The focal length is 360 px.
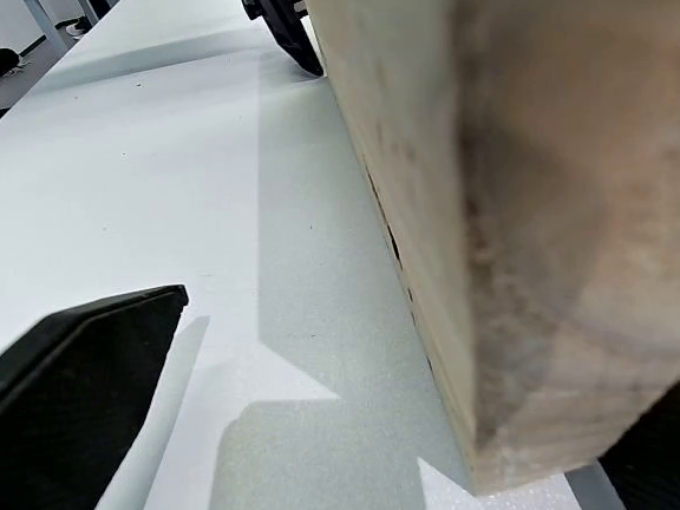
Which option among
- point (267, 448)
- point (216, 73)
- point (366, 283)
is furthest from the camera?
point (216, 73)

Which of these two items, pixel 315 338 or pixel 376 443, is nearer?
pixel 376 443

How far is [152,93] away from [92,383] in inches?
10.49

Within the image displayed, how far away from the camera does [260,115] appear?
0.223 meters

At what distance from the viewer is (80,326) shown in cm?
6.5

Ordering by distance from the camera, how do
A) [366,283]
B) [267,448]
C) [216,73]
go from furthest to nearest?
[216,73], [366,283], [267,448]

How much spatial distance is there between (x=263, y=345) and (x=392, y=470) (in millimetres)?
52

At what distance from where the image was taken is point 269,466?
0.084 metres

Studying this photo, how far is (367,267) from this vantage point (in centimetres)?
12.4

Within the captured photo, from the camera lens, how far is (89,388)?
0.213ft

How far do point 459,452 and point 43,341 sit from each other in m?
0.085

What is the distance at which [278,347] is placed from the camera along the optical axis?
0.109 metres

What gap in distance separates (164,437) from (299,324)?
0.047 metres

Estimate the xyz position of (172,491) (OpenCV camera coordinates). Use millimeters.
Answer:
(-40, 57, 84)

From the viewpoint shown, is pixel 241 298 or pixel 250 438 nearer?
pixel 250 438

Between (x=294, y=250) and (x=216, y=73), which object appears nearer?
(x=294, y=250)

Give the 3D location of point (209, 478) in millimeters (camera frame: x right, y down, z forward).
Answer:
(-32, 54, 85)

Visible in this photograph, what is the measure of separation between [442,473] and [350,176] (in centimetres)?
12.2

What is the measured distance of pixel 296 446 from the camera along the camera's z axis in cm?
8.7

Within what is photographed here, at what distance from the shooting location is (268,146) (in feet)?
0.644

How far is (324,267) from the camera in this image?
5.08 inches

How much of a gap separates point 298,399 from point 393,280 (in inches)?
1.88

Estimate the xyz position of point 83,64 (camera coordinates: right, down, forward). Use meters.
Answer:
(-0.239, -0.177, 0.350)
